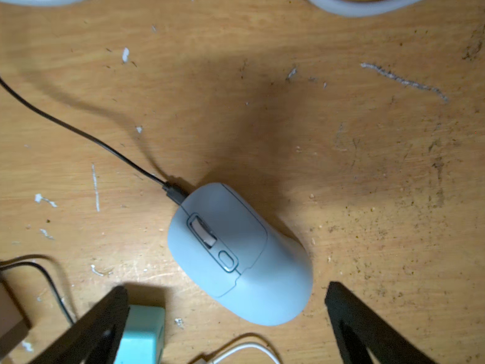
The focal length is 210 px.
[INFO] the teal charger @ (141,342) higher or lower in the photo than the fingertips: Lower.
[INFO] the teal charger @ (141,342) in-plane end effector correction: 5.2 centimetres to the left and 5.9 centimetres down.
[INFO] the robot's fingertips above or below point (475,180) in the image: Below.
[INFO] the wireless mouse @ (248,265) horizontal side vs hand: Right.
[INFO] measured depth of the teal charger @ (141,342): 13.1 centimetres.
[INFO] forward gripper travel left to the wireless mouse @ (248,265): 2.2 centimetres.
